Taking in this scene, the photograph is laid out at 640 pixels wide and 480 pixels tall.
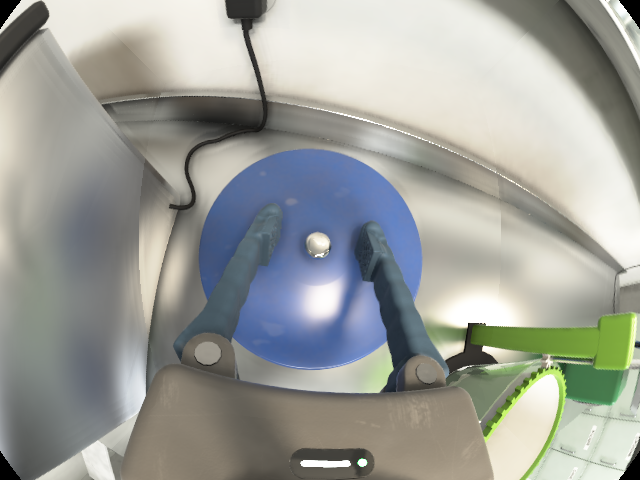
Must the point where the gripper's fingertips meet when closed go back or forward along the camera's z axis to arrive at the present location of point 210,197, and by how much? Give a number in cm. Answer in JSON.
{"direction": "forward", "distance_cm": 10.0}

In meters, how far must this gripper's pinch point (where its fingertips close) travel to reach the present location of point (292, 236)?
0.025

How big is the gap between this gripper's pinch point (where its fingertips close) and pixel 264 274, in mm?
55

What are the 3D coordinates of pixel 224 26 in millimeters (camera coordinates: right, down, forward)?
(-102, -227, 155)

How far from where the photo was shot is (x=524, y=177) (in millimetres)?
278

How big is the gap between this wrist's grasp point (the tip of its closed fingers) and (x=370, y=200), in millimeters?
61

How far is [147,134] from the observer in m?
0.288

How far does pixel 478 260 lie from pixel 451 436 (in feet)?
1.125

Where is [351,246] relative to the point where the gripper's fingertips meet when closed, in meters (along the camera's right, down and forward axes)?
(0.026, 0.011, 0.014)

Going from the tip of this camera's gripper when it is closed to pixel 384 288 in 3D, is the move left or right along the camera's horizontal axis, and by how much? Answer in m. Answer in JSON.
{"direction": "right", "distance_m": 0.037}

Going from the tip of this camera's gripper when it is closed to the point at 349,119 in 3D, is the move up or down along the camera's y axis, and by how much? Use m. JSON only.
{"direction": "up", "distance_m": 0.149}

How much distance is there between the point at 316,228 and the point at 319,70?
184 mm

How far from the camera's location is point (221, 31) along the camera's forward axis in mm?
161

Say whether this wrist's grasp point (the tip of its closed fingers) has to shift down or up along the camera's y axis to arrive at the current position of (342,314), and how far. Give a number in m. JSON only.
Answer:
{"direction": "down", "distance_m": 0.065}

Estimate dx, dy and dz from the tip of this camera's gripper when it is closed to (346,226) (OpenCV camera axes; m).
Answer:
(0.022, -0.005, 0.018)

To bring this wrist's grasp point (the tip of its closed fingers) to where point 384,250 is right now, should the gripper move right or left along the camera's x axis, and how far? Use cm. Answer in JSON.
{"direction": "right", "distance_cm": 4.2}

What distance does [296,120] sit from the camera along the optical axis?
287 mm

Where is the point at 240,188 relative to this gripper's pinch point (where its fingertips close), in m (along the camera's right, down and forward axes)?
(-0.070, -0.039, 0.016)

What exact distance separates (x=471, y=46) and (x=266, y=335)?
0.324m

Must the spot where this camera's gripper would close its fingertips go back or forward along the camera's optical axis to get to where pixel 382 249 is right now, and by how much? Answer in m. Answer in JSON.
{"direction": "back", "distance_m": 0.032}
